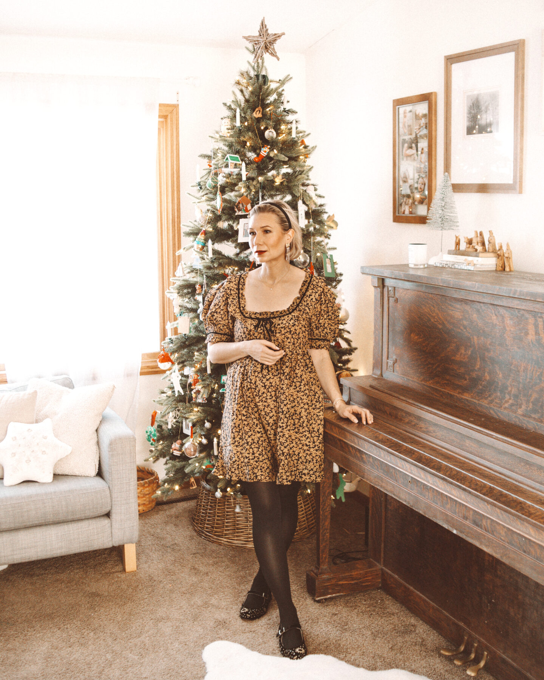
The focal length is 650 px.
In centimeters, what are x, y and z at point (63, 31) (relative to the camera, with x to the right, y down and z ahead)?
(-113, -168, 353)

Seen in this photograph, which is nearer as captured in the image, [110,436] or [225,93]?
[110,436]

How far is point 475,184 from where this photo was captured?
271 cm

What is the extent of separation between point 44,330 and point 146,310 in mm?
634

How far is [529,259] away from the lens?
2488 millimetres

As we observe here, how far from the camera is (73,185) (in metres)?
3.71

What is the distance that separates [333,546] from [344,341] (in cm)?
105

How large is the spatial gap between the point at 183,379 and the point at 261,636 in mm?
1340

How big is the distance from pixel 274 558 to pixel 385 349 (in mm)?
912

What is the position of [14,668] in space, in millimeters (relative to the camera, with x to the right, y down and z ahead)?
(-923, 1178, 2326)

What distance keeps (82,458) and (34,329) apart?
106 cm

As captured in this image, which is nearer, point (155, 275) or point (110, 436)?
point (110, 436)

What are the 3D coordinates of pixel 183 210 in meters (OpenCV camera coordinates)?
(-0.55, -0.81, 4.04)

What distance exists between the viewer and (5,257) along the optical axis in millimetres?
3650

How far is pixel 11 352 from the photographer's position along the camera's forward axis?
3684 mm

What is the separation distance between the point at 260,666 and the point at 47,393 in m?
1.68

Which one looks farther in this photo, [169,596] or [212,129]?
[212,129]

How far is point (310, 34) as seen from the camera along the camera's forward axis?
3748mm

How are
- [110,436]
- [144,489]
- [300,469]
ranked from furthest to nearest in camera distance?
[144,489] > [110,436] > [300,469]

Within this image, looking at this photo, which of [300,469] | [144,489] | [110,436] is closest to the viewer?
[300,469]

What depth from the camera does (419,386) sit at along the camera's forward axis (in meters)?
2.41

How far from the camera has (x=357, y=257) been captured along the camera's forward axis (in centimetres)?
371

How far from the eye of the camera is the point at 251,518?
3258 millimetres
